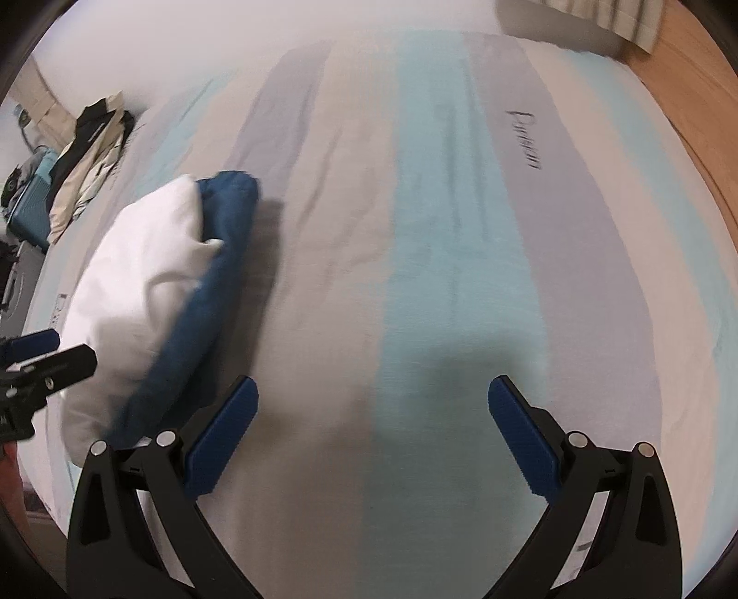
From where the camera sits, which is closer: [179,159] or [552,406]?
[552,406]

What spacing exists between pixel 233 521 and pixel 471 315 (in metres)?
0.28

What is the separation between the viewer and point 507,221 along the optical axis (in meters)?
0.26

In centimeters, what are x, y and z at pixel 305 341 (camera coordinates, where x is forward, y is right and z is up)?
(23.5, -5.9, -3.4)

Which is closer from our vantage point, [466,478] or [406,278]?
[466,478]

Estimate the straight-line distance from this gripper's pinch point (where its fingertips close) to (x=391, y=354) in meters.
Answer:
0.09

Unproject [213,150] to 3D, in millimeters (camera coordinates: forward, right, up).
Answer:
(387, -281, 262)

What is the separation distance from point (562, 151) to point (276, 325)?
16.89 inches

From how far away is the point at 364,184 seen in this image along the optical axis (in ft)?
1.01

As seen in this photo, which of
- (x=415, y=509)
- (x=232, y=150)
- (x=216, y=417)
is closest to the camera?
(x=216, y=417)

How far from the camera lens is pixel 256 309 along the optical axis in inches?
10.00

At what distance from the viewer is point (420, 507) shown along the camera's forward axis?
0.17 meters

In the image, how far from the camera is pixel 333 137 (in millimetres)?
352

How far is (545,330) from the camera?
0.21 m

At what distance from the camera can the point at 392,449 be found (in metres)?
0.19

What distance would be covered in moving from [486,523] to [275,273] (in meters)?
0.29

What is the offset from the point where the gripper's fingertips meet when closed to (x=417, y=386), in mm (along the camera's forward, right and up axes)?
(80, 32, -29)

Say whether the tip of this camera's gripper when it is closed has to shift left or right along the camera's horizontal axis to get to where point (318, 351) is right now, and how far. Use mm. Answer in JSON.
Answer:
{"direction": "left", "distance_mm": 47}

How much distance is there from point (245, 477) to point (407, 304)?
0.21 m

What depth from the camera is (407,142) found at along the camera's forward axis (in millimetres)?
329

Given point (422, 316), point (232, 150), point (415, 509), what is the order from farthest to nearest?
point (232, 150) > point (422, 316) > point (415, 509)

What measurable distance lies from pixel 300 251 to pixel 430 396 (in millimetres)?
183

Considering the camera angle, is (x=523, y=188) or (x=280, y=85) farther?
(x=280, y=85)

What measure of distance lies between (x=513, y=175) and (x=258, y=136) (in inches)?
15.36

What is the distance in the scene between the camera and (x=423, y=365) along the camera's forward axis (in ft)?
0.71

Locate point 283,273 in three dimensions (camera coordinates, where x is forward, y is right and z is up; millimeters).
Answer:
(266, -88, 27)

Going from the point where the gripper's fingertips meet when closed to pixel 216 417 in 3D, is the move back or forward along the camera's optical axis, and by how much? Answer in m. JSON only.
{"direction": "back", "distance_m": 0.053}
